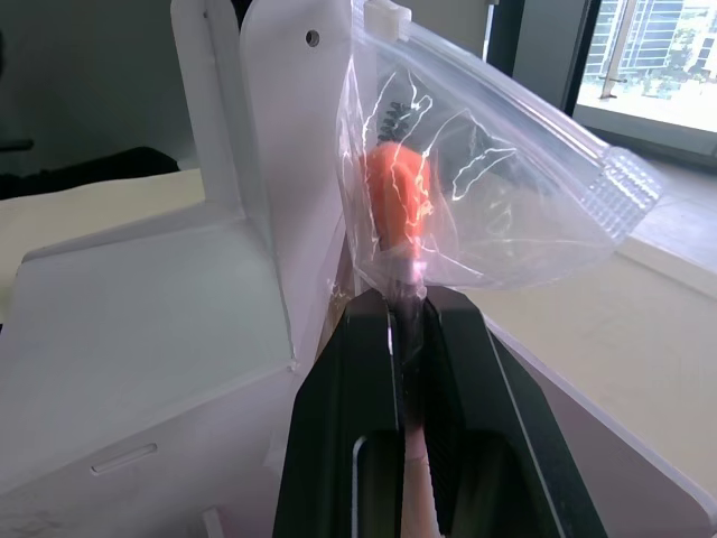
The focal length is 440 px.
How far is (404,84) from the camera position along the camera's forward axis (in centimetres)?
11.6

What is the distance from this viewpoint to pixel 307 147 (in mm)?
124

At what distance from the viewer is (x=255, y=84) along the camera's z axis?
0.364 ft

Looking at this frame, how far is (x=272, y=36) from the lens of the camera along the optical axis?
0.108 m

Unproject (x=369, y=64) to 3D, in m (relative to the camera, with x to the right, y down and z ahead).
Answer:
(0.002, -0.054, 0.118)

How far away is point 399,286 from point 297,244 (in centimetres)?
5.9

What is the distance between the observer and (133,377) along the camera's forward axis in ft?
0.557

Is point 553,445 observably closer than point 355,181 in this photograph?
Yes

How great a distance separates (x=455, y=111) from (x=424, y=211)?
0.034 m

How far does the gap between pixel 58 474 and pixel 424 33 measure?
6.83 inches

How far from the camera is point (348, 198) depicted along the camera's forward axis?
10.5 cm

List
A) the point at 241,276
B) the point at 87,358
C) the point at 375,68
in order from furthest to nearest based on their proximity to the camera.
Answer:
the point at 241,276, the point at 87,358, the point at 375,68

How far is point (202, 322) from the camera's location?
200mm

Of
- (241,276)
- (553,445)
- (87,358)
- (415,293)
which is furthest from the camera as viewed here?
(241,276)

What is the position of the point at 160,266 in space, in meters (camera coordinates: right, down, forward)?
(-0.111, 0.001, 0.245)

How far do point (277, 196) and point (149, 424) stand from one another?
9.1 centimetres

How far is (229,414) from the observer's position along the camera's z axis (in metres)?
0.161

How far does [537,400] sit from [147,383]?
0.492ft

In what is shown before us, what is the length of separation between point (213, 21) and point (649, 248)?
19.89 inches

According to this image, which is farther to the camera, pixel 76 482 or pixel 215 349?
pixel 215 349

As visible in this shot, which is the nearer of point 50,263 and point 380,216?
point 380,216

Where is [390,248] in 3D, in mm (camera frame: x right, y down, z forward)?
(6, -4, 92)

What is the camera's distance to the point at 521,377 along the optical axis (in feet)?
0.219
